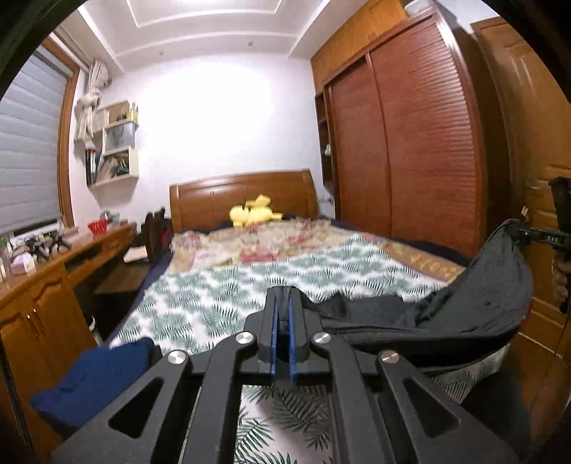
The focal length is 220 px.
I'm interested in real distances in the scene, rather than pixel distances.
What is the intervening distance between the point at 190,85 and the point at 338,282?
231.4 cm

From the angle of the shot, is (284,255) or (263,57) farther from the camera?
(263,57)

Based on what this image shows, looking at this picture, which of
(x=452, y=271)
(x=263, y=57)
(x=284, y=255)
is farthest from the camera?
(x=263, y=57)

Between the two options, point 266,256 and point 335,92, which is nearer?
point 266,256

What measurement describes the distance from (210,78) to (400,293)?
97.86 inches

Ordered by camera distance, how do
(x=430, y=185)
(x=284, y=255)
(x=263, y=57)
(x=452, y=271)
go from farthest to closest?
1. (x=263, y=57)
2. (x=284, y=255)
3. (x=430, y=185)
4. (x=452, y=271)

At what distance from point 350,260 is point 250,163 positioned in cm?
151.0

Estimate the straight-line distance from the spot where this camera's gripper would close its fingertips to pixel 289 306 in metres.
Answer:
0.020

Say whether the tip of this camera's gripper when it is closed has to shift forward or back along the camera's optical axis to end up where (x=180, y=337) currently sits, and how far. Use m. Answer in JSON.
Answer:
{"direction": "forward", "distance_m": 0.427}

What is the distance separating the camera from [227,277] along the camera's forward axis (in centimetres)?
100.6

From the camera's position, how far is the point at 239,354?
71 mm

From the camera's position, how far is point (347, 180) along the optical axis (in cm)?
181.1

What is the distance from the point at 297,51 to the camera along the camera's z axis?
1836 millimetres

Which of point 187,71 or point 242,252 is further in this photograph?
point 187,71

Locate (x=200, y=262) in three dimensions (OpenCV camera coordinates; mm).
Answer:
(-508, 149, 1268)

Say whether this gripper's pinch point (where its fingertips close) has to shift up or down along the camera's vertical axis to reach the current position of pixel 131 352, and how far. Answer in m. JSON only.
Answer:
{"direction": "down", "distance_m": 0.232}

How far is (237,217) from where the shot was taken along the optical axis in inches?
73.31

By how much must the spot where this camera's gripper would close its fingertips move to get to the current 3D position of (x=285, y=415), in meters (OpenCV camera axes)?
(0.003, 0.279, 0.163)

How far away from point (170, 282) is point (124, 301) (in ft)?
1.425

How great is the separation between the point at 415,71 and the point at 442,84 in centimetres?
21.0

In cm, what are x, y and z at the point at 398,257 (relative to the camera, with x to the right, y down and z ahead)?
(54.7, 9.6, 94.2)

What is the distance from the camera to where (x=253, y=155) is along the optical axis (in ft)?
6.881

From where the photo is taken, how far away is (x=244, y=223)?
186.9 centimetres

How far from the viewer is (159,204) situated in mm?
1908

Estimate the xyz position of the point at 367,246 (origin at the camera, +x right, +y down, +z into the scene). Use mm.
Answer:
(452, 45, 1125)

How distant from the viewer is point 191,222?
190.9 centimetres

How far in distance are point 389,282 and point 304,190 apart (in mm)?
1604
